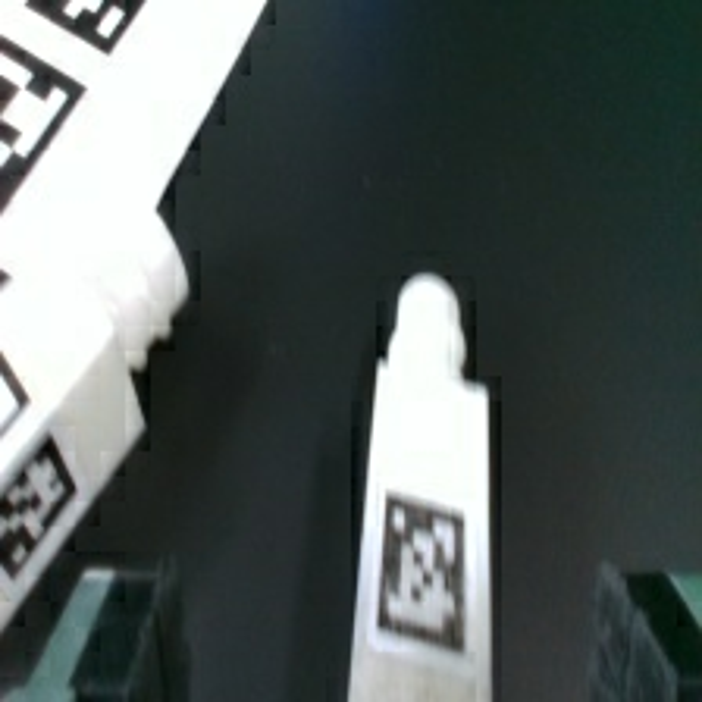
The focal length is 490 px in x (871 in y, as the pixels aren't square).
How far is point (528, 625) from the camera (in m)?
0.148
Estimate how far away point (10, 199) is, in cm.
18.6
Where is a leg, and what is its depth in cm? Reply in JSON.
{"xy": [430, 440], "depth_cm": 13.0}
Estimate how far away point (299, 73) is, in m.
0.224
